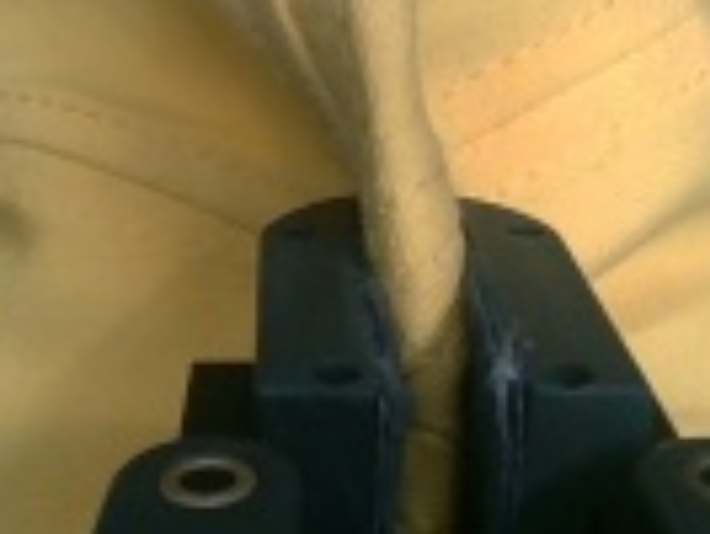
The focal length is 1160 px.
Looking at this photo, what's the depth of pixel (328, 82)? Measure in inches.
Somewhere near 4.0 inches.
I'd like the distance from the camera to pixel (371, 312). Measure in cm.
About 9.2 centimeters.
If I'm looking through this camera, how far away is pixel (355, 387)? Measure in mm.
Somewhere near 80 millimeters.
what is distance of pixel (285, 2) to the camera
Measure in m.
Somewhere near 0.103 meters.
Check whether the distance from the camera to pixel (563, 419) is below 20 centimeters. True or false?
true
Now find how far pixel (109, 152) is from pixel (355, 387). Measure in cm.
approx 6.7 centimeters
